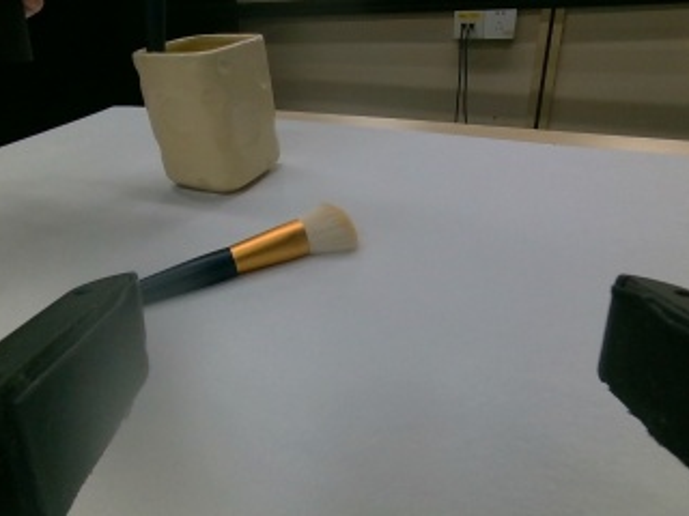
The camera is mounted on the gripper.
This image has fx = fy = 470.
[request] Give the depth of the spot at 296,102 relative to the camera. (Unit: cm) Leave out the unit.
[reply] 173.3
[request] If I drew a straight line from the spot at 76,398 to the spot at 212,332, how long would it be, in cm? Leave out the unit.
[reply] 17.3
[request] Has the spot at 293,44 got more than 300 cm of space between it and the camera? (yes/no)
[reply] No.
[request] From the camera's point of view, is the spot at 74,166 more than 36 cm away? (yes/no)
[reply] Yes.
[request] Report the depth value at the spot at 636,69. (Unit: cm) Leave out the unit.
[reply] 127.2
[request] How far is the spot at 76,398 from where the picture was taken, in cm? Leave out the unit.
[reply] 6.6
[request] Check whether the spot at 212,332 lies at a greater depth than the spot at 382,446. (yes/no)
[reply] Yes.
